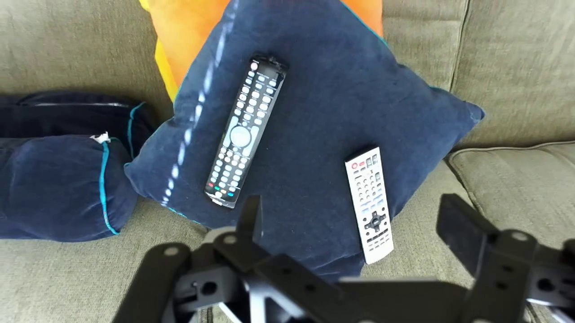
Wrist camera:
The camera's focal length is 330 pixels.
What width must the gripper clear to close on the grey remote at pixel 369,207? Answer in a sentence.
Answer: The real-world width of the grey remote at pixel 369,207 is close to 2.0 in.
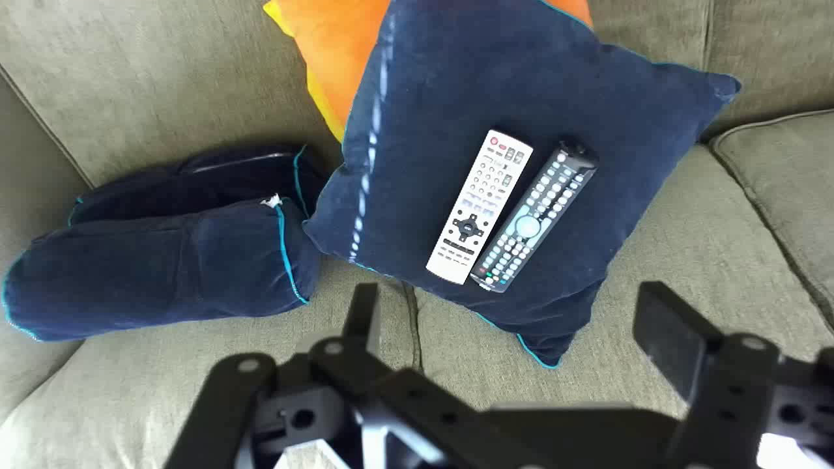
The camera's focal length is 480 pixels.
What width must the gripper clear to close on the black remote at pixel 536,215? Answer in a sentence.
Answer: The real-world width of the black remote at pixel 536,215 is close to 1.8 in.
